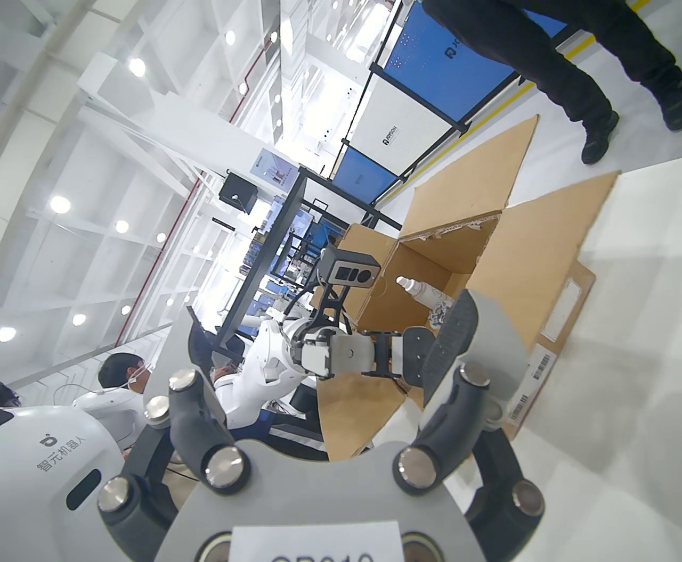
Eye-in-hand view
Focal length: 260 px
- Now determine: the bottle seen at (x=420, y=290) or the surface at (x=256, y=264), which is farther from the camera? Reply in plain English.
- The surface at (x=256, y=264).
- Can you tell how far the box seen at (x=532, y=240) is from the camera? Give it in cm. A rough figure will do. Reply in plain English.
- 24 centimetres from the camera.
- what is distance between the box seen at (x=532, y=240) and the bottle seen at (x=420, y=290)
Give it in cm. A rough figure will do. Reply in plain English.
- Best guess: 26 centimetres.
- How far back from the lens is the surface at (x=348, y=353)? Give it in cm. A rough figure will do. Reply in plain English.
- Somewhere near 27 centimetres.
- Which is farther away in this picture, the surface at (x=538, y=209) or the surface at (x=389, y=43)? Reply in plain English.
- The surface at (x=389, y=43) is further away.
- Estimate how far the surface at (x=348, y=353) lies from the surface at (x=256, y=264) in the physical scene. Give it in cm. A rough figure will do. Reply in plain English.
- Roughly 78 centimetres in a straight line.
